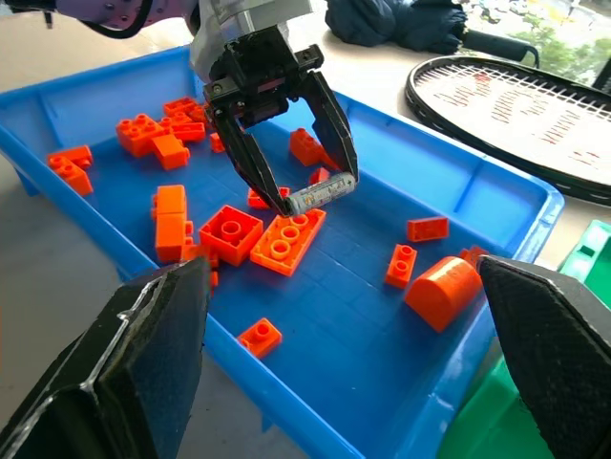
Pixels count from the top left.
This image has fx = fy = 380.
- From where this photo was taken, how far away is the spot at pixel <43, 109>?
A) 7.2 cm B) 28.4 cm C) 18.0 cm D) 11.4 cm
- B)
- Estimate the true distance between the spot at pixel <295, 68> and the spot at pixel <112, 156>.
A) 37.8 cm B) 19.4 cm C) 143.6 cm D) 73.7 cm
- B)
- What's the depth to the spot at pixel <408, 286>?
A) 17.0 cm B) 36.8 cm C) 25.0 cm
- C)
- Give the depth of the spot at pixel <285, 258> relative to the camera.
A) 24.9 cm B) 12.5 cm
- A)
